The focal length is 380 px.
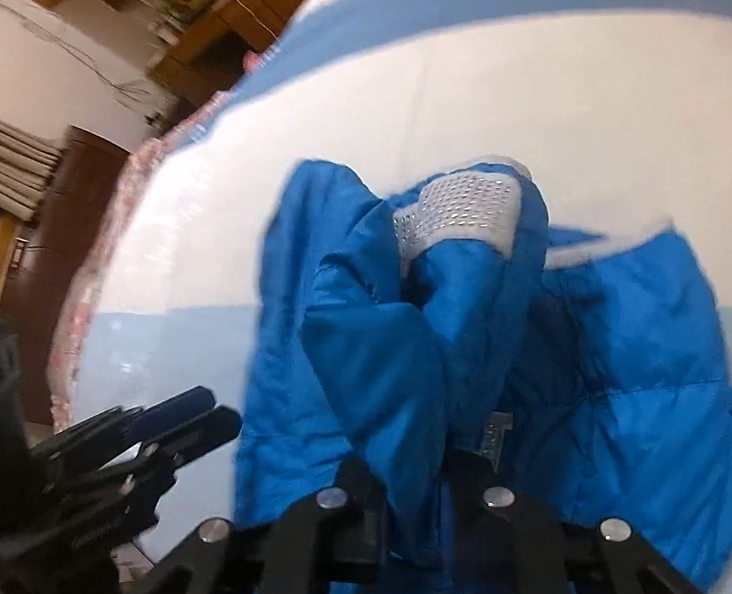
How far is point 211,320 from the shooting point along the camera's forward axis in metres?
0.389

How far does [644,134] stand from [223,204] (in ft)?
1.493

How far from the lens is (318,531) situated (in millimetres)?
68

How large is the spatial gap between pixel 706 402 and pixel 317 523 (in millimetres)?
148

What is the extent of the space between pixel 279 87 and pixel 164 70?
2.603 meters

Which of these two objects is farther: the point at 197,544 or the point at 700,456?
the point at 700,456

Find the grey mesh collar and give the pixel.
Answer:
(463, 208)

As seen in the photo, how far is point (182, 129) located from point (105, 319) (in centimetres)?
152.5

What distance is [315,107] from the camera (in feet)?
1.408

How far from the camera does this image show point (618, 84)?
23.6 cm

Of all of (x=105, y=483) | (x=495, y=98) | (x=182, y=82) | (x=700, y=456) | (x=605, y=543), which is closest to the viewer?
(x=605, y=543)

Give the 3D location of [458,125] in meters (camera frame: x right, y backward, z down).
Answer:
(0.075, -0.302, -0.150)

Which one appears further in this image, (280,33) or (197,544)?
(280,33)

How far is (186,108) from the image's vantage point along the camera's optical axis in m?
2.269

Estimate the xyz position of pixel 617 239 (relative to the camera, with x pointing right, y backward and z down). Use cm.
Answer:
(15.6, -20.3, -4.0)

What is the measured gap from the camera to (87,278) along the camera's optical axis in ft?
5.730

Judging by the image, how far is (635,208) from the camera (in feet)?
0.666

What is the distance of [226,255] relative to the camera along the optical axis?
1.354 feet
